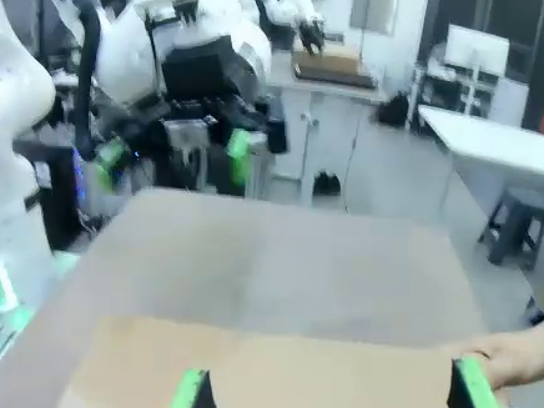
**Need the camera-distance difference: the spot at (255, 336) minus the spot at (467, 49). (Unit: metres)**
About -3.78 m.

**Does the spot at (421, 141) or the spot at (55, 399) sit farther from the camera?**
The spot at (421, 141).

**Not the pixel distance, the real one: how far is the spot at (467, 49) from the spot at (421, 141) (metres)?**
About 1.11 m.

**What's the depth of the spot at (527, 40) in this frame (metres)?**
About 5.06 m.

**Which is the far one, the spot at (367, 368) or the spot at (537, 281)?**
The spot at (537, 281).

